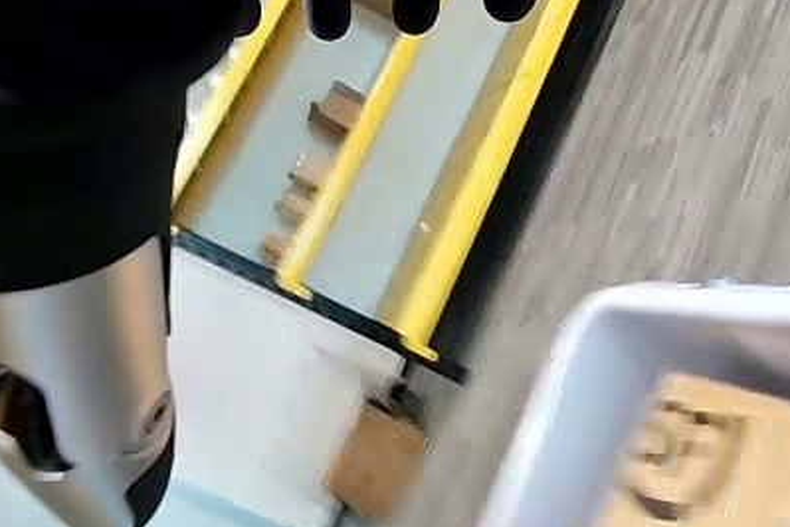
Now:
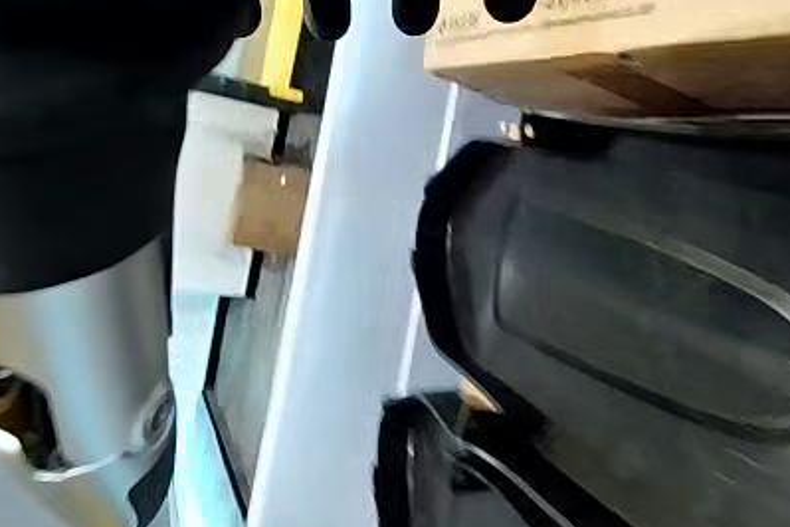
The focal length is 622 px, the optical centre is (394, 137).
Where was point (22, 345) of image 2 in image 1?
on the gripper
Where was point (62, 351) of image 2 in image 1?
on the gripper
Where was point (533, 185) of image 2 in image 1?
out of view
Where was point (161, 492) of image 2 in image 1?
on the gripper
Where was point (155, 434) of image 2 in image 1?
on the gripper
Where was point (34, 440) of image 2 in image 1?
on the gripper
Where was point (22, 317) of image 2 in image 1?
on the gripper
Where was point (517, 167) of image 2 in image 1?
out of view
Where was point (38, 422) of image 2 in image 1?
on the gripper
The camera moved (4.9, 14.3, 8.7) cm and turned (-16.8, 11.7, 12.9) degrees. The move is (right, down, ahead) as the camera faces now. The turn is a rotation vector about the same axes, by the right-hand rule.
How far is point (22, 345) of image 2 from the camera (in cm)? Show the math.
In image 1: it moves with the camera, so can't triangulate
Depth ≈ 7.0 cm
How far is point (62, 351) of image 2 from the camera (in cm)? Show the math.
In image 1: it moves with the camera, so can't triangulate
Depth ≈ 7.2 cm
